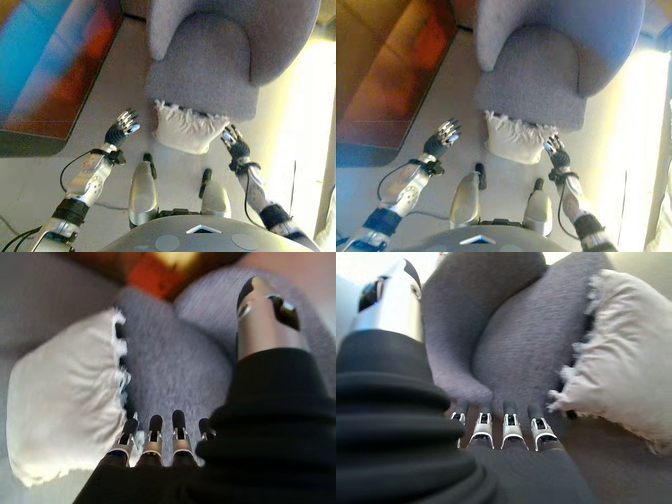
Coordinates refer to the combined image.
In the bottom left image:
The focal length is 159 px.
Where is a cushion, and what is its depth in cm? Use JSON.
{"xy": [63, 409], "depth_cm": 31.2}
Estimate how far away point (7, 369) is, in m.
0.481
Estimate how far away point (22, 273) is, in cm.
60.5
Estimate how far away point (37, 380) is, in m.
0.350
